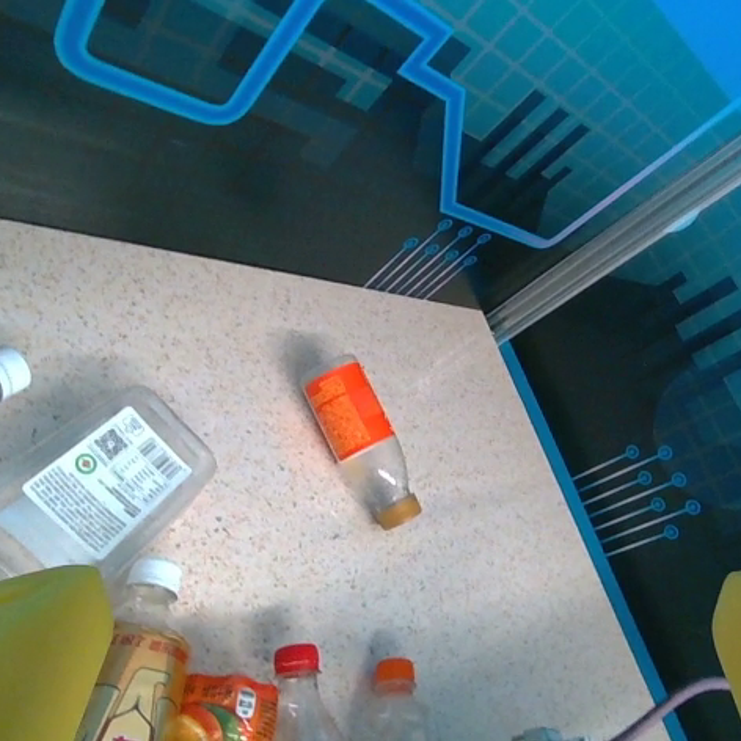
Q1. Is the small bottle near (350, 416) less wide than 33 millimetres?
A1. nope

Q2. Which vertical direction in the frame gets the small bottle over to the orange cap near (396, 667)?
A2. down

